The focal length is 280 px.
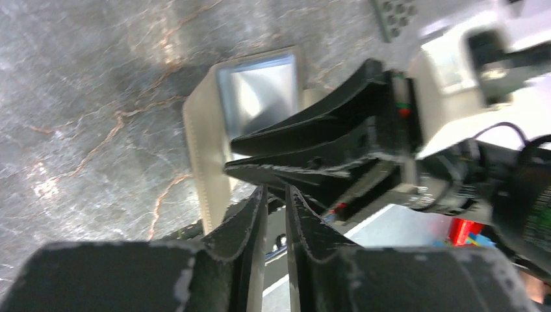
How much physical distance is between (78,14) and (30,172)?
9.5cm

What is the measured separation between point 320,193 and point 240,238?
0.119 m

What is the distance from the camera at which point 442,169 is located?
16.2 centimetres

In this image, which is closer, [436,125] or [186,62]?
[436,125]

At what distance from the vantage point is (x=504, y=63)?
9.3cm

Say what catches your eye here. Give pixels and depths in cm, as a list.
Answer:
- holder (205, 156): 19.3 cm

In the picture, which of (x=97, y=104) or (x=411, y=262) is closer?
(x=411, y=262)

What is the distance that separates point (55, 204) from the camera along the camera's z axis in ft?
0.586

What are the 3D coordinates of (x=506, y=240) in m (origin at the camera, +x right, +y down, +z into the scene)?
(0.126, 0.046, 0.156)

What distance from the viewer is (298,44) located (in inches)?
9.49

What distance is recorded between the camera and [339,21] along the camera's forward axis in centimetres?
25.8

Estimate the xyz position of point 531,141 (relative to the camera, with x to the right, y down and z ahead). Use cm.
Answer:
(15.1, -1.0, 16.8)

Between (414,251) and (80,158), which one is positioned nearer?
(414,251)

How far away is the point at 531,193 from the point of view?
14.0 centimetres

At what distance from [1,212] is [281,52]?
0.214 m

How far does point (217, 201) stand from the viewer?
8.29 inches

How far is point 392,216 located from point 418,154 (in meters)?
0.410

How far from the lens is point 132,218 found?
8.42 inches
